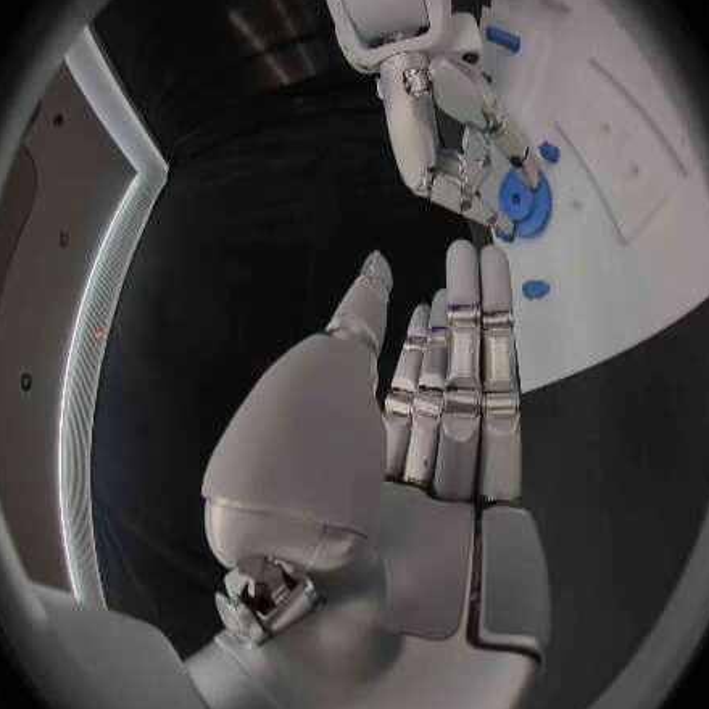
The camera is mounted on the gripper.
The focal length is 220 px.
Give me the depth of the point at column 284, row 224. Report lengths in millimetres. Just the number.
896
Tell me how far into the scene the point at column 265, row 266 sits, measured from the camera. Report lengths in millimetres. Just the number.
838
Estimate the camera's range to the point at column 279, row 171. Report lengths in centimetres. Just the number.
100.3
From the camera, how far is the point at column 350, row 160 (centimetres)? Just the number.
101.5
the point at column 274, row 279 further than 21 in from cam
Yep.
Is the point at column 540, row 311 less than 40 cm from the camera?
Yep.
